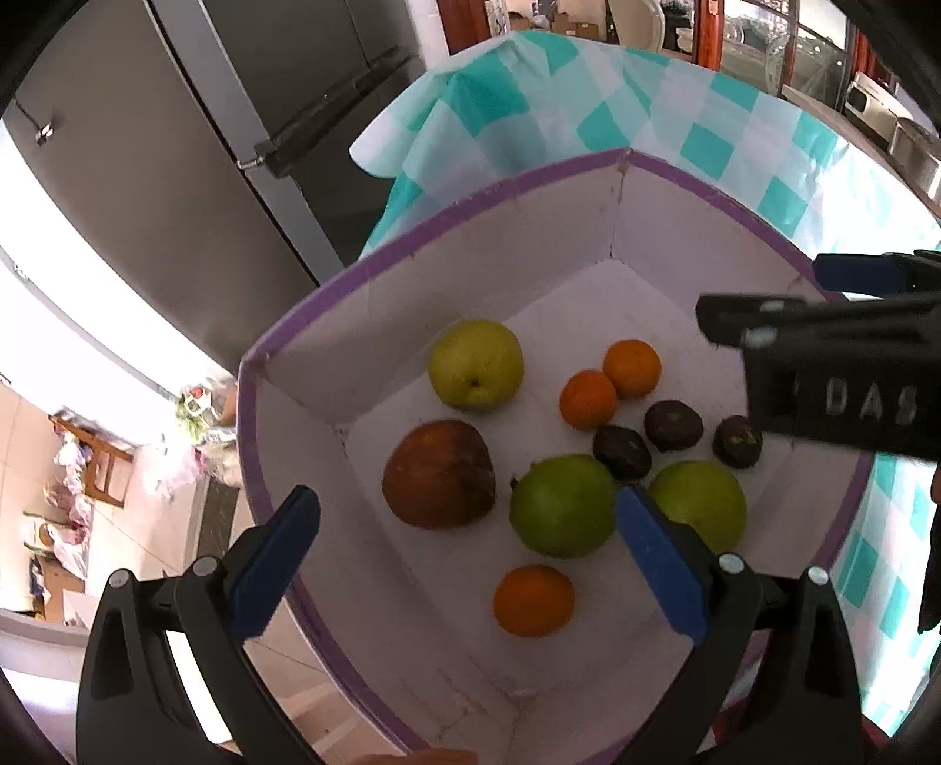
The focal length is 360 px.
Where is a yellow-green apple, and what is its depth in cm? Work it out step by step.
Location: (475, 365)
Edges: (427, 366), (524, 366)
Apparent size = 524 − 427 = 97 px
Actual size ≈ 6.1 cm
Depth = focal length × actual size ÷ apparent size = 360 × 6.1 ÷ 97 = 22.6 cm
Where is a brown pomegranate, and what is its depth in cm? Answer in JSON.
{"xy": [439, 474], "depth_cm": 18.3}
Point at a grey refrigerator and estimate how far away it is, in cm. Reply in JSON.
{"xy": [206, 147], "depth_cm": 29.6}
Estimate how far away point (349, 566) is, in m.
0.164
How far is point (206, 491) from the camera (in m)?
1.084
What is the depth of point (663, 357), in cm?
25.5
